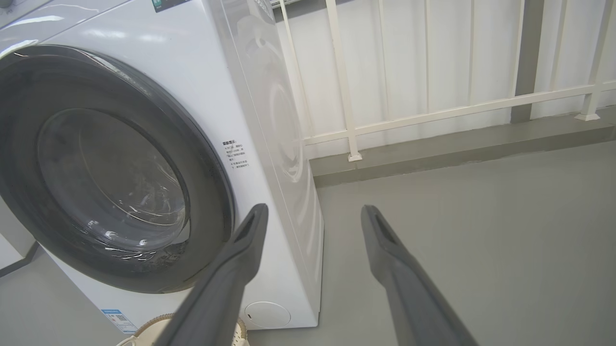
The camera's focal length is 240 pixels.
Estimate the distance between the camera and the point at (467,38).
Options: 3690 mm | 6894 mm | 1975 mm | 1057 mm
1057 mm
What is the distance between the white railing @ (430,116) and the door @ (211,182), measured point to point?
Options: 9468 mm | 4740 mm | 2373 mm | 1188 mm
1188 mm
quick q: the door @ (211,182) under 220 mm from the cam?
Options: No | Yes
No
Tell me the distance from the viewpoint to the point at (331,260).
Options: 792 mm | 210 mm | 1540 mm | 407 mm
792 mm
What's the depth of the white railing @ (430,116) in this frame?
Options: 3403 mm | 1189 mm | 2012 mm | 703 mm
1189 mm
how far away is the point at (96,82) from the camera in this shot
Options: 325 mm | 179 mm
325 mm
Looking at this photo, what's the depth of the point at (213,87)?
Options: 226 mm | 333 mm
333 mm
